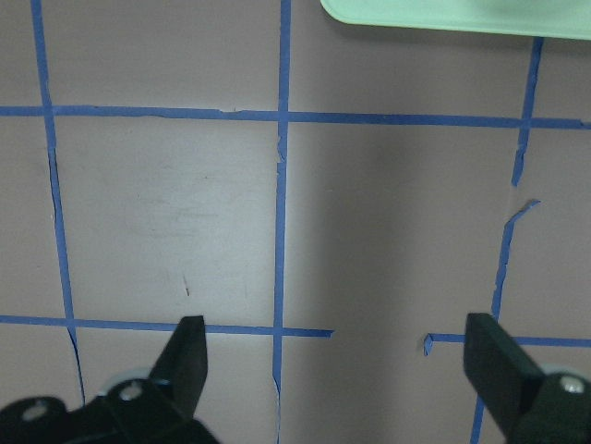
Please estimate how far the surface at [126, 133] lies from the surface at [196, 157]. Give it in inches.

2.9

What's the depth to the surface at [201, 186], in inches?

17.7

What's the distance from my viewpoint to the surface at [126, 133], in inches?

17.3

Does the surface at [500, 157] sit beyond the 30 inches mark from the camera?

No.

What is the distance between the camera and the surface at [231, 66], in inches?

16.5

